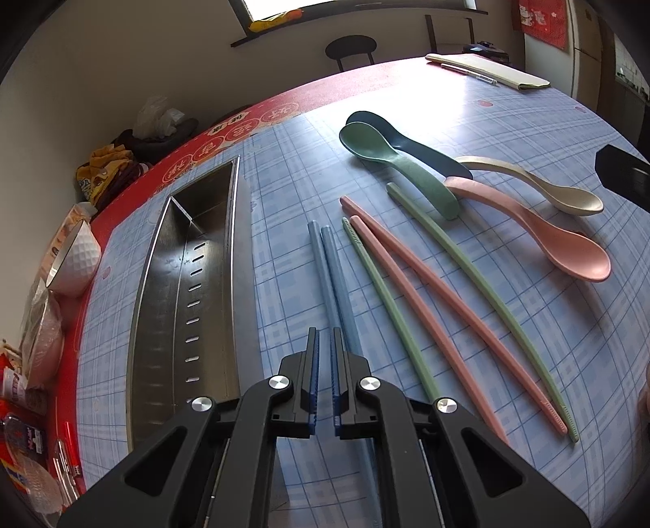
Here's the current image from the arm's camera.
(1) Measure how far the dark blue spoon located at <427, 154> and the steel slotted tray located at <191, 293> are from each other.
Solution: 225mm
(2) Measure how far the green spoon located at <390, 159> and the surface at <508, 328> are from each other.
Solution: 151mm
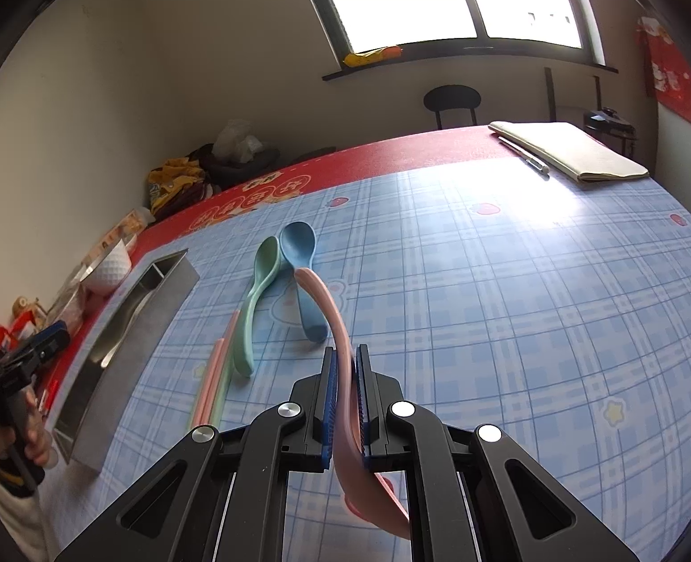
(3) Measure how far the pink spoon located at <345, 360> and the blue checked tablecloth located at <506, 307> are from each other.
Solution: 110mm
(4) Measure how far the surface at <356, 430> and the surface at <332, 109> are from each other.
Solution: 1259mm
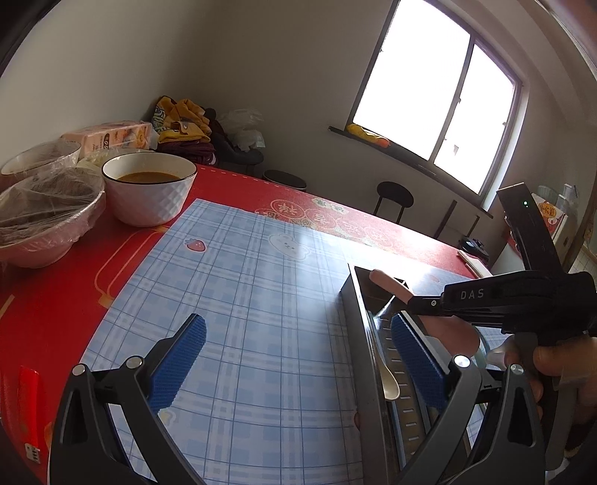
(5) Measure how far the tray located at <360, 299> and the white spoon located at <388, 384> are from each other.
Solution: 92mm
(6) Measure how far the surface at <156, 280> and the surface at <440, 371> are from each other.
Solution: 242mm
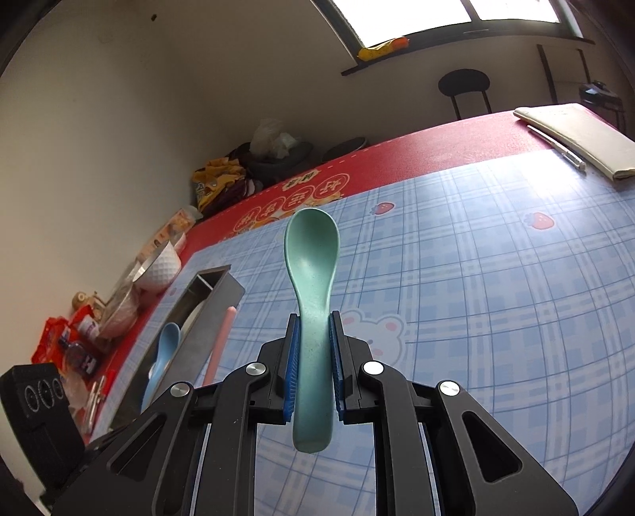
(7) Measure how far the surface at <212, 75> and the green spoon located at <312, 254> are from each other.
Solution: 1446mm
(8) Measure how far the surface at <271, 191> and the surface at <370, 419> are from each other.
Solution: 585mm
